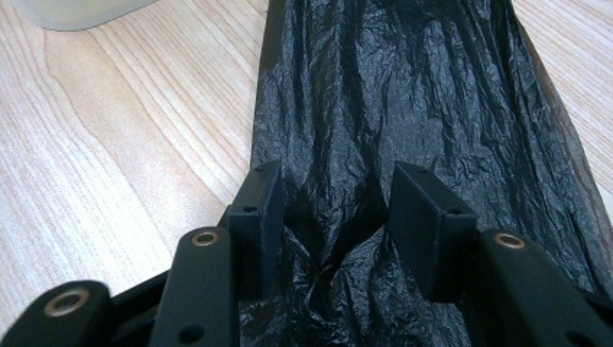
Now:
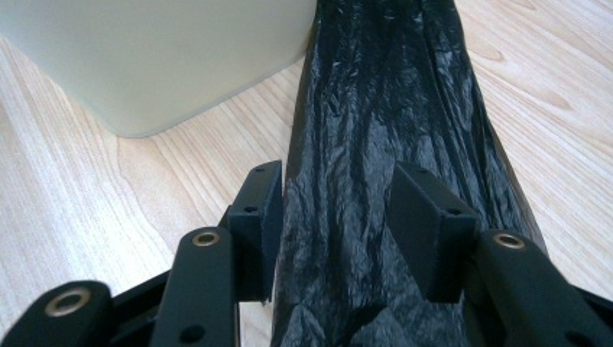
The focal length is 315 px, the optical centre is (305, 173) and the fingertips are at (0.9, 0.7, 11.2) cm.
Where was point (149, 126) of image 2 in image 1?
[83, 12]
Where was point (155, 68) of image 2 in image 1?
out of view
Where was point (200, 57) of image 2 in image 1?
out of view
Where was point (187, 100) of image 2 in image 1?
out of view
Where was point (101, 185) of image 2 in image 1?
[23, 86]
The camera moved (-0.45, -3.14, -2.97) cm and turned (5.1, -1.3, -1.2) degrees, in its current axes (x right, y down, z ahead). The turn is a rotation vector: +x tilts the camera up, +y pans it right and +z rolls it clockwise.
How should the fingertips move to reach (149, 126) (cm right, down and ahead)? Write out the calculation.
In image 1: (83, 12)
Lens distortion: small
Corrected for the turn = (83, 12) rotated by (-5.1, 1.3, 1.2) degrees = (105, 44)
Parallax in y = 44 - 126 = -82 px
Pixels from centre = 44 - 173 = -129 px
Depth = (focal length * move down - pixels from centre * move ahead) / parallax = (315 * (-3.14) - (-129) * (-2.97)) / (-82) = (-989.1 - 383.13) / (-82) = -1372.23 / (-82) = 16.7 cm
Right of the camera = (x - centre x) * depth / focal length = (149 - 305) * 16.7 / 315 = -8.3 cm
Down from the camera = (y - centre y) * depth / focal length = (126 - 173) * 16.7 / 315 = -2.5 cm
Offset = (right, down, depth) - fingertips = (-8.3, -2.5, 16.7) - (0.9, 0.7, 11.2) = (-9.2, -3.2, 5.5) cm
Would closing now pinch that exact spot? no
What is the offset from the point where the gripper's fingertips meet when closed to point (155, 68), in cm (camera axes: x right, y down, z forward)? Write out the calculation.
In image 1: out of view, so can't triangulate
Depth ~ 13.8 cm
Right of the camera = (x - centre x) * depth / focal length = (155 - 305) * 13.8 / 315 = -6.6 cm
Down from the camera = (y - centre y) * depth / focal length = (68 - 173) * 13.8 / 315 = -4.6 cm
Offset = (right, down, depth) - fingertips = (-6.6, -4.6, 13.8) - (0.9, 0.7, 11.2) = (-7.5, -5.3, 2.6) cm
Would closing now pinch that exact spot? no
